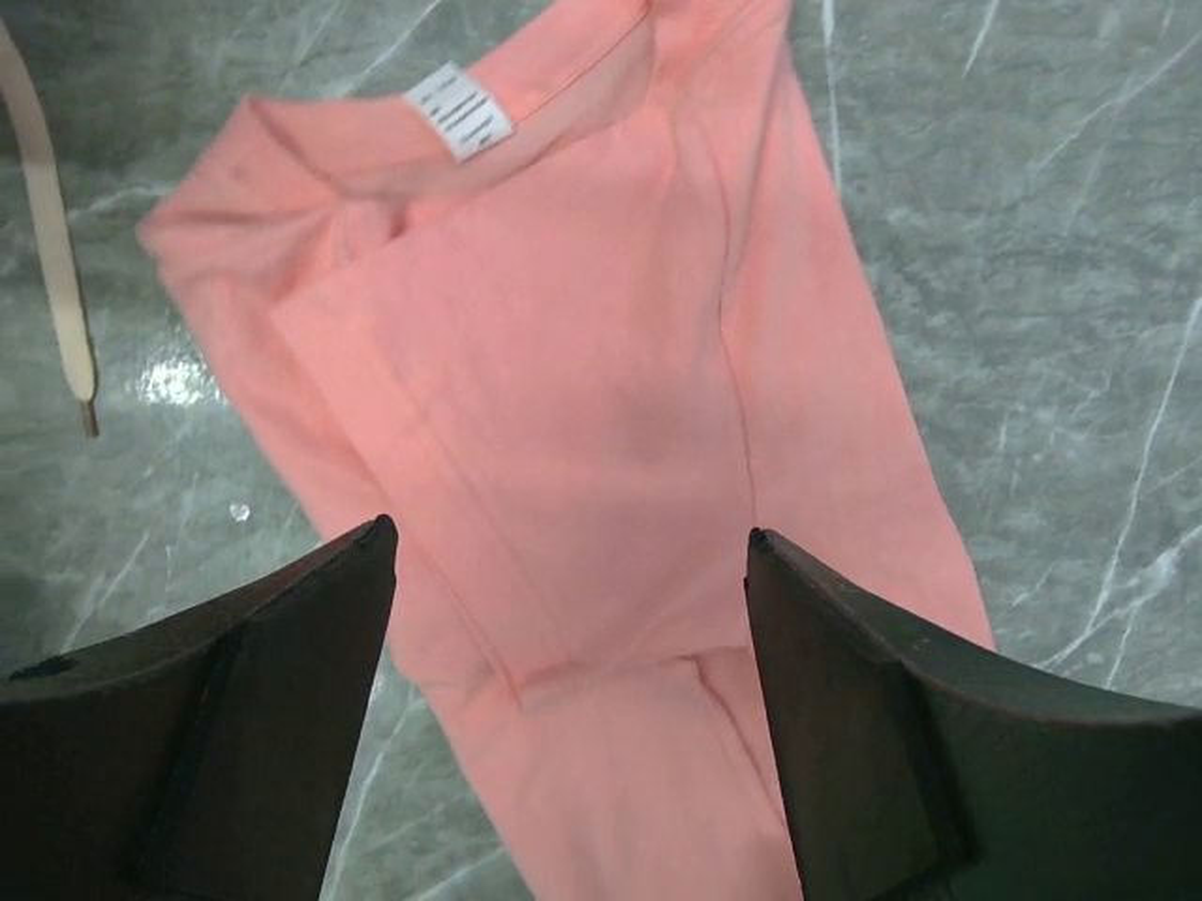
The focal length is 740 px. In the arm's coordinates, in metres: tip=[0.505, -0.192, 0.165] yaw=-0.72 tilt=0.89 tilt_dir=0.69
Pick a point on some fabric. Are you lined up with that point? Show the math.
Fabric: at (586, 348)
Where the gripper would land if lowered vertically: (515, 498)
Gap right in the picture: about 0.028 m
Gap up in the picture: about 0.061 m
Picture right, in the arm's axes = (cos(yaw), sin(yaw)) = (cos(-0.72), sin(-0.72)) = (0.752, -0.659)
Picture up, in the arm's axes = (-sin(yaw), cos(yaw)) = (0.659, 0.752)
Move = gap right * picture right + gap up * picture up = 0.028 * (0.752, -0.659) + 0.061 * (0.659, 0.752) = (0.061, 0.027) m
Goal = tip + move = (0.505, -0.192) + (0.061, 0.027) = (0.566, -0.165) m
Distance to move = sqrt(0.061^2 + 0.027^2) = 0.067 m
Lined up (within 0.02 m)? 0.067 >= 0.02, so no
